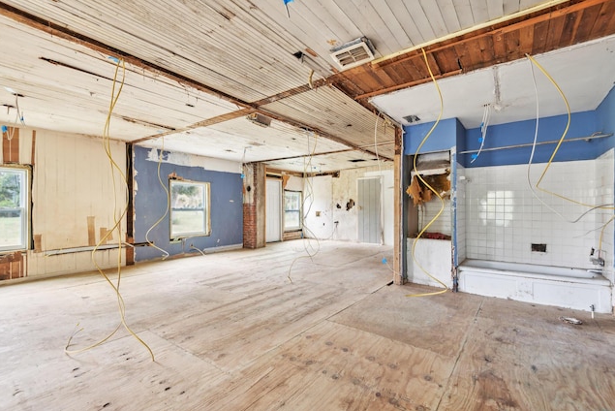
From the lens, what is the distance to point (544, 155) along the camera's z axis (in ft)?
12.3

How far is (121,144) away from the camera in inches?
219

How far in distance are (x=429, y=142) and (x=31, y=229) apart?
22.0ft

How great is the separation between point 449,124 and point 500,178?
1134 millimetres

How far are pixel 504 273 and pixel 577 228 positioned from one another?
113 centimetres

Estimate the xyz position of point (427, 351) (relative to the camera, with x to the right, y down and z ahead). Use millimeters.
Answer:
(1012, 1230, 2246)

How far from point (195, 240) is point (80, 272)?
7.56ft

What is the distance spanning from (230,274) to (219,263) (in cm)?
118

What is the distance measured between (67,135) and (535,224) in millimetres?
7852

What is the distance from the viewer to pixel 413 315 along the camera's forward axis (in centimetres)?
300

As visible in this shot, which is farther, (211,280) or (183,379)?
(211,280)

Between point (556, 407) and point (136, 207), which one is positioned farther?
point (136, 207)

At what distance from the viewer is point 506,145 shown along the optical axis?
3.94m

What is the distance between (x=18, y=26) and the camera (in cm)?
200

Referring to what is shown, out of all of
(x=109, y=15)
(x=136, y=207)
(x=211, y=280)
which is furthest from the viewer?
(x=136, y=207)

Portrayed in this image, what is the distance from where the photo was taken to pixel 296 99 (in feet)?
11.0

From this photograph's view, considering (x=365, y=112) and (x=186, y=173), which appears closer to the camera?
(x=365, y=112)

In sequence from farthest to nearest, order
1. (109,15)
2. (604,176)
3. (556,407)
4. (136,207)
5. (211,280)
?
(136,207)
(211,280)
(604,176)
(109,15)
(556,407)

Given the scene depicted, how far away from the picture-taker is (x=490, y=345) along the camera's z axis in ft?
7.69

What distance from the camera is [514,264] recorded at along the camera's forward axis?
3.83 metres

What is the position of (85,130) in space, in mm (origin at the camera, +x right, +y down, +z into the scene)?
(-3971, -1341, 4747)

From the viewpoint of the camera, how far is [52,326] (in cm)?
278

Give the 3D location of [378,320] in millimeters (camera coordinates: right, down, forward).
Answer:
(764, 1243, 2880)
